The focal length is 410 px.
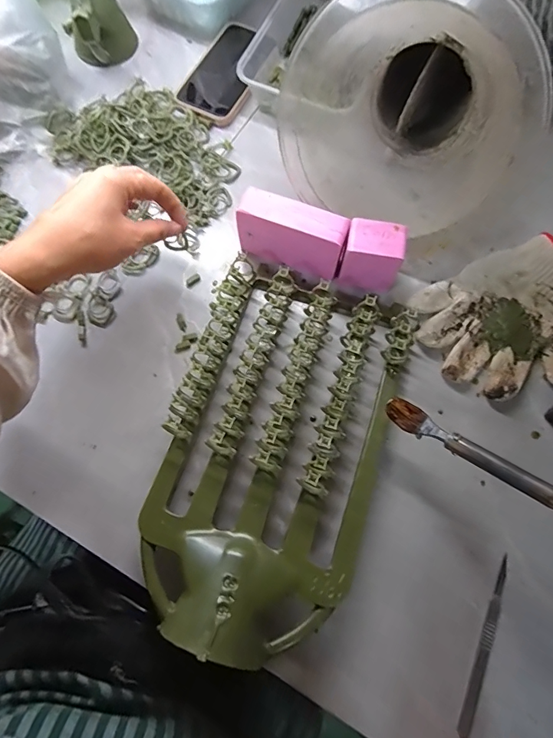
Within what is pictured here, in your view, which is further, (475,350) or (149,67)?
(149,67)

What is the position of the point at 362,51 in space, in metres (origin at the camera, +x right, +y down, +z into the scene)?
(0.077, -0.283, 0.368)

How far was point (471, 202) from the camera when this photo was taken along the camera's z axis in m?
0.376

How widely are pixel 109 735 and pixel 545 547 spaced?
383mm

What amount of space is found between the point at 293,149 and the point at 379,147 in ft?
0.461

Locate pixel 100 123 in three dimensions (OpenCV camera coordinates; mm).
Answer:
(-202, -281, 472)

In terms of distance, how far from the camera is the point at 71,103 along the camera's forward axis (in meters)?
0.497

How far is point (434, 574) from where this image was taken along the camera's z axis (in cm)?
36.8

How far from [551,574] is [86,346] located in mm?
484

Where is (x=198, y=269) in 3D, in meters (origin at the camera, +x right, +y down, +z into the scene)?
(-0.085, -0.109, 0.451)

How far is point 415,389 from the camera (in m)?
0.415

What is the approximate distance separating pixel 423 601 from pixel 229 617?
180 mm

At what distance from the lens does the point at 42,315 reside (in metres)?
0.428

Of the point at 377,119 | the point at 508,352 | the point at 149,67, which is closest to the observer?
the point at 508,352

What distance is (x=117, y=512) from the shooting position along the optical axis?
1.234ft

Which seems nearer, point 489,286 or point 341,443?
point 341,443

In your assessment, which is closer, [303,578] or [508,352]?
[303,578]

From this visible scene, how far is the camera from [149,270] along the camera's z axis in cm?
45.1

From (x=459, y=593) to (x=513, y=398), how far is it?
7.51 inches

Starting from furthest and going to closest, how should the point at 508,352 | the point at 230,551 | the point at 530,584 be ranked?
the point at 508,352 > the point at 530,584 > the point at 230,551

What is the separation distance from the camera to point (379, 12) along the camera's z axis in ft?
1.016

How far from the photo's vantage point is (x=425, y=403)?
41.0cm

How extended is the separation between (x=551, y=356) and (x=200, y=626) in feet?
1.330
